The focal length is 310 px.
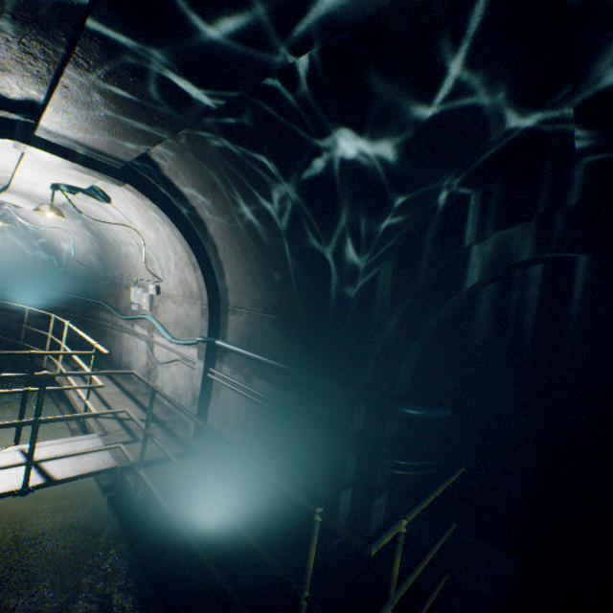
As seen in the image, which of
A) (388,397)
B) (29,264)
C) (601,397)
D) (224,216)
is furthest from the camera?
(29,264)

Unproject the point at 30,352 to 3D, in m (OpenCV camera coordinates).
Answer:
(-3.66, 0.61, 4.05)

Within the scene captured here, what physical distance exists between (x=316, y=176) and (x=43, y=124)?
2.76m

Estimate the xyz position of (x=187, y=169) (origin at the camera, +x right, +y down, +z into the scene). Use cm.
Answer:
(-136, -157, 349)

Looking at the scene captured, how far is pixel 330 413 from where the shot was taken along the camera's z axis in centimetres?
344

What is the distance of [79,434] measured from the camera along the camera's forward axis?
19.4 ft

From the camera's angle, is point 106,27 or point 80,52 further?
point 80,52

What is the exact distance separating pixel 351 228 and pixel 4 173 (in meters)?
6.28

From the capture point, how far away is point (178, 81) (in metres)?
2.05

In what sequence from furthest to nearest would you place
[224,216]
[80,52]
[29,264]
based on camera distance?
[29,264], [224,216], [80,52]

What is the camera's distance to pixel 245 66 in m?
1.82

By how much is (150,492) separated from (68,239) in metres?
8.50

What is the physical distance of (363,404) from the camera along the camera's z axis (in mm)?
3322

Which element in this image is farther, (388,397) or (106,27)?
(388,397)

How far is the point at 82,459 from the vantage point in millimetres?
4004

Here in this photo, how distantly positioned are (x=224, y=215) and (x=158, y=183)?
1.07 m

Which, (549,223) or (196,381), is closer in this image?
(549,223)

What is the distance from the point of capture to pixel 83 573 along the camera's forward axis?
138 inches

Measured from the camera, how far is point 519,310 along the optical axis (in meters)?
2.75

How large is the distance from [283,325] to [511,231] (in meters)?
2.68

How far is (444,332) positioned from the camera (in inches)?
124

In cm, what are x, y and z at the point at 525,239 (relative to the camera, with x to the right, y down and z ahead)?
(179, -55, 251)

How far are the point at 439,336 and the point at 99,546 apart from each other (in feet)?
16.0
